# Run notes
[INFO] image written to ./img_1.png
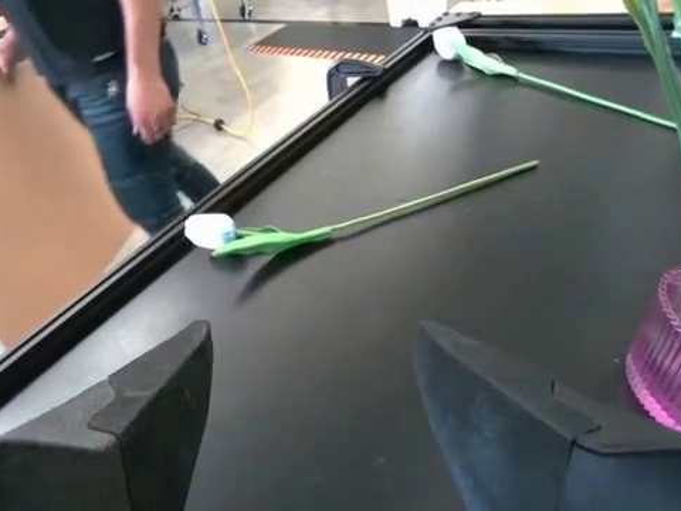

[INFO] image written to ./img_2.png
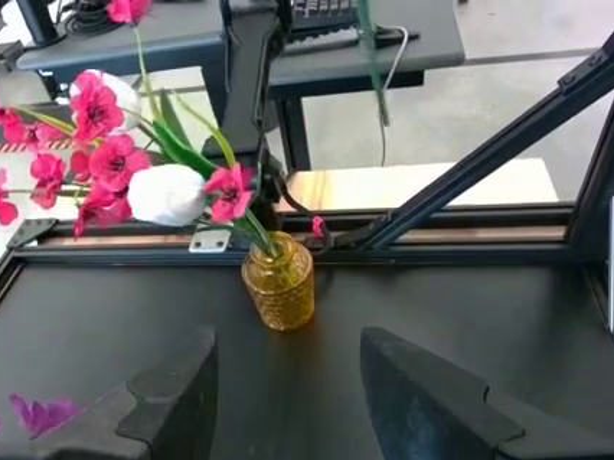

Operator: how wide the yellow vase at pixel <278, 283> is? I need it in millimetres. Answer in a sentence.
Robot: The yellow vase at pixel <278, 283> has a width of 69 mm.
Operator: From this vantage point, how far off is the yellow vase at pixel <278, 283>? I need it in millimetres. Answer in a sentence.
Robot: Seen from the camera, the yellow vase at pixel <278, 283> lies at a depth of 462 mm.
